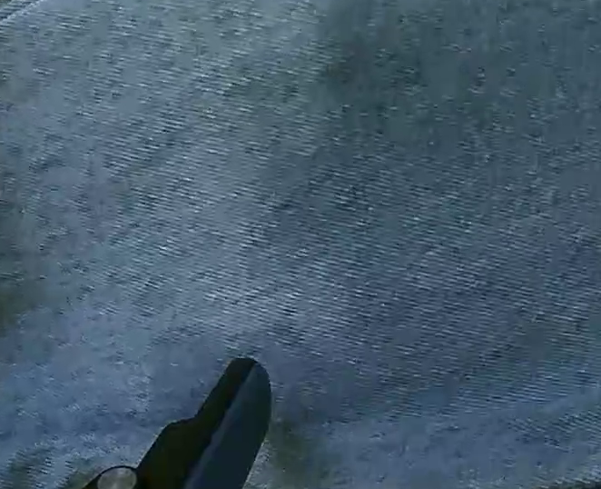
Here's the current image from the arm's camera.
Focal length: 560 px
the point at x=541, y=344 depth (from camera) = 138 millimetres
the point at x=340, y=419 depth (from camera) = 150 millimetres
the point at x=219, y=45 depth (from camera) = 144 millimetres
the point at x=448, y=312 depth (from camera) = 142 millimetres
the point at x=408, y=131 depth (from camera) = 138 millimetres
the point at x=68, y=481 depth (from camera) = 166 millimetres
